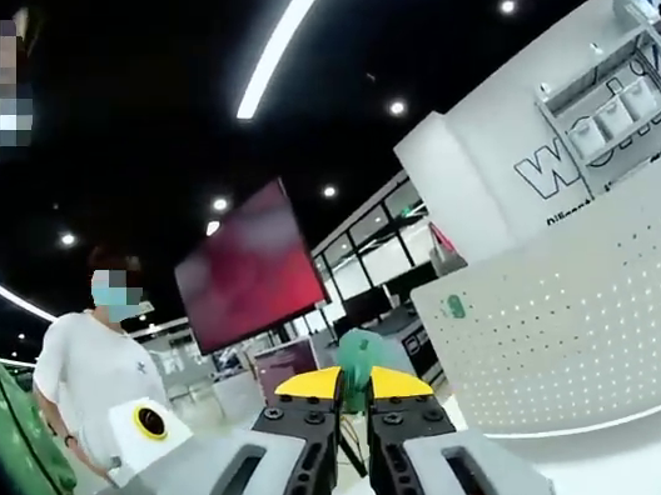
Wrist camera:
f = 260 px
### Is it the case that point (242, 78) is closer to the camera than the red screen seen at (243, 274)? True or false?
false

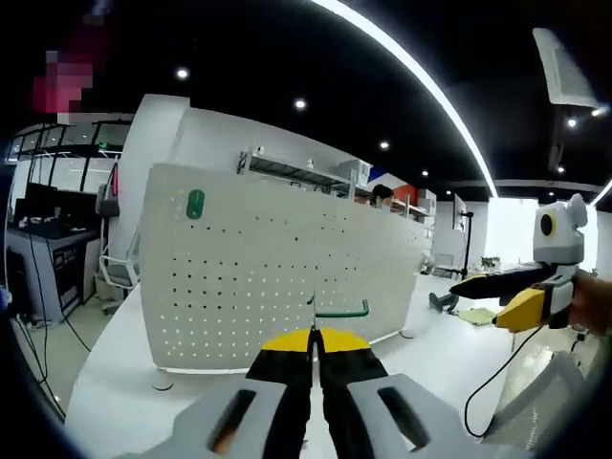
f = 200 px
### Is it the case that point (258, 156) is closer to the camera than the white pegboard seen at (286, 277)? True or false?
false

